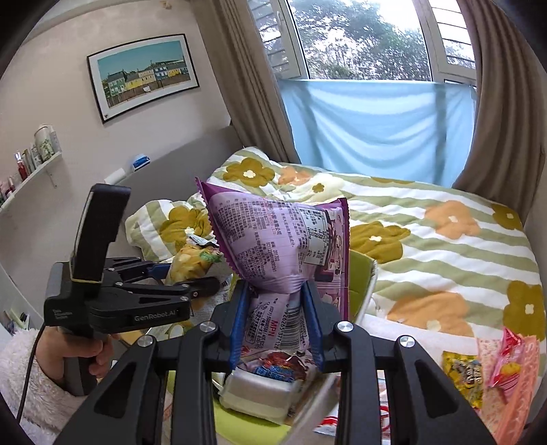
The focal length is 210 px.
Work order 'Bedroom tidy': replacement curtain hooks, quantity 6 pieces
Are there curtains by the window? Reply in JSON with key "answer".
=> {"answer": "yes"}
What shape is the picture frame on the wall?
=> The picture frame is rectangular.
I want to know how far the surface at (354, 135) is from the camera. [m]
=> approx. 1.158 m
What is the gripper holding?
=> The gripper is holding a crumpled, shiny purple bag.
Which is farther from the spot the photo was taken from, the purple chip bag near (284, 240) or the surface at (125, 125)?
=> the surface at (125, 125)
Work out how far the surface at (365, 66) is from the camera's viewpoint. [m]
=> approx. 0.857 m
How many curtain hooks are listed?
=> The work order lists 6 pieces.
